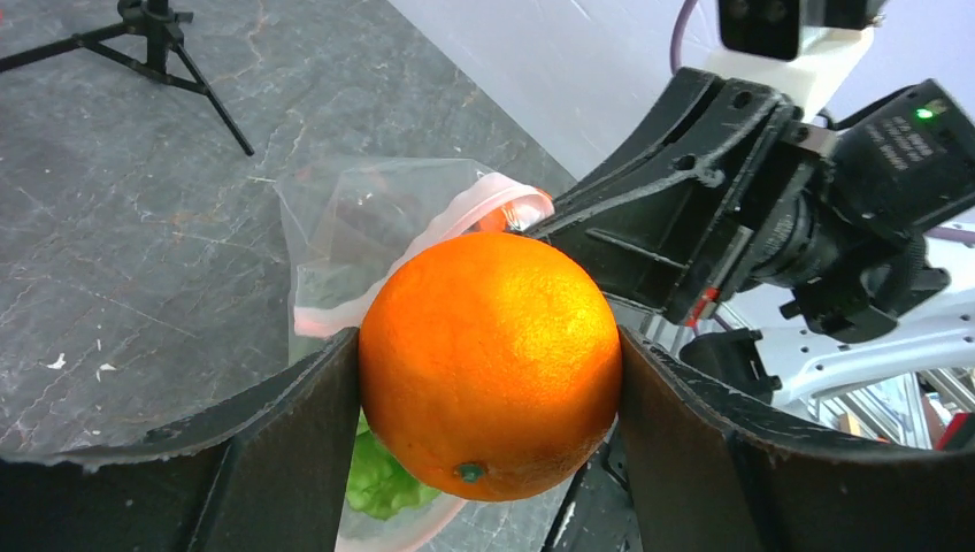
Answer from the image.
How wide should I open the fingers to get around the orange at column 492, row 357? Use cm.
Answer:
6.6 centimeters
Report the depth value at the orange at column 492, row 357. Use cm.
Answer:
11.3 centimeters
